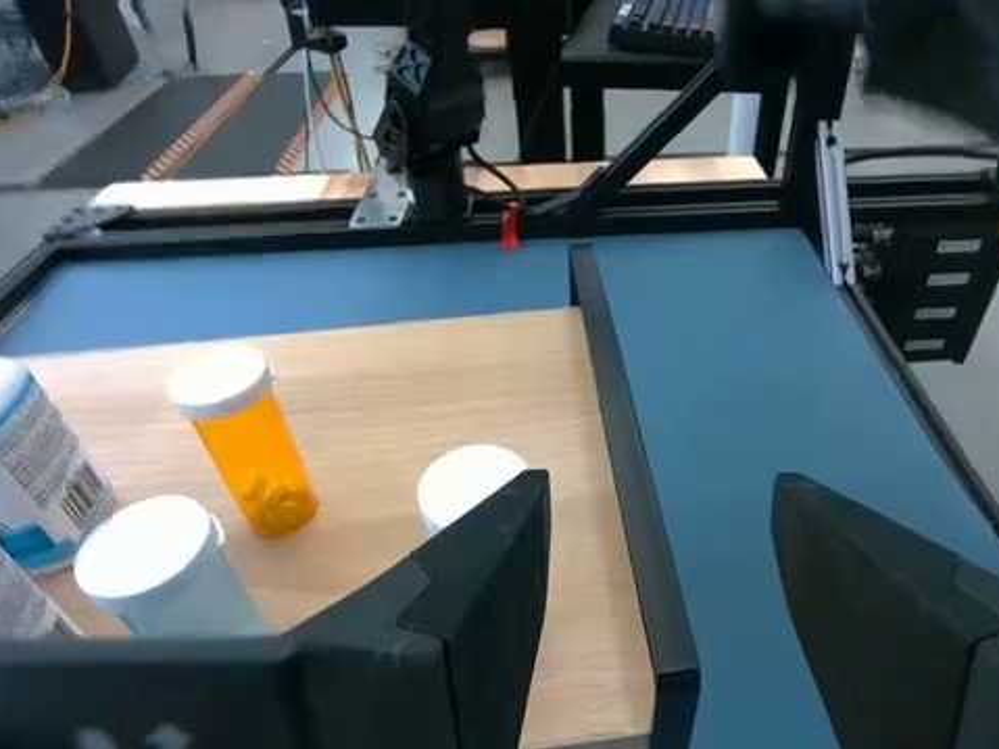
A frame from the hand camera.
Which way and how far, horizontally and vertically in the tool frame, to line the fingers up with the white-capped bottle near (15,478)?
17.9 centimetres left, 3.6 centimetres down
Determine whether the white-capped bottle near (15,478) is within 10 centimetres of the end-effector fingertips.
no
